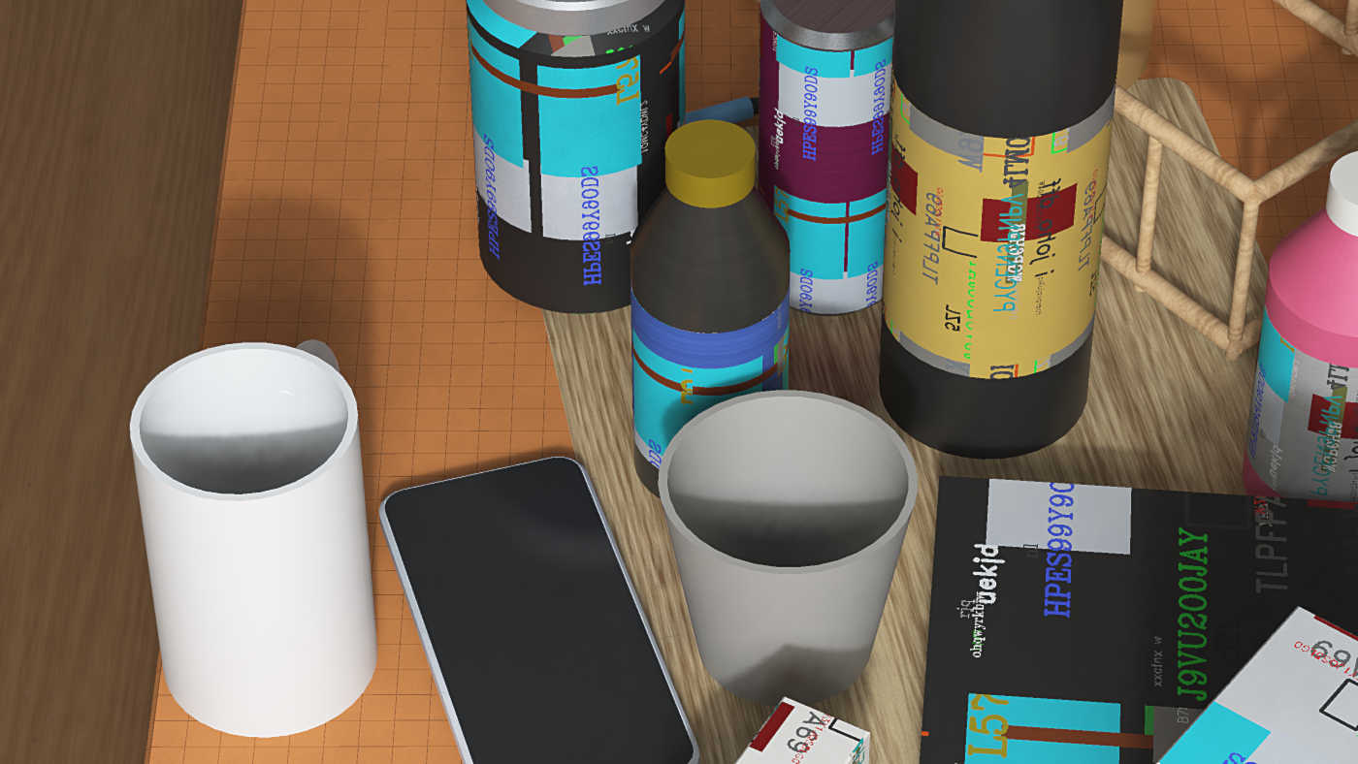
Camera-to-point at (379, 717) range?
1.34 meters
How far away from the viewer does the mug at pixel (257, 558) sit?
1.28 meters
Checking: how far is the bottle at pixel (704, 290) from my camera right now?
1.34 meters
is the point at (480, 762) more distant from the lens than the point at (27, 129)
No
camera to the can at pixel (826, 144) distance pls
1.42 meters
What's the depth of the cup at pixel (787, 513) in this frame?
1.37 meters
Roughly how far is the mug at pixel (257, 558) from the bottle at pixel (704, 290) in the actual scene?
0.18 meters
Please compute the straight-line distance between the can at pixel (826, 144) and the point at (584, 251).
0.10 meters
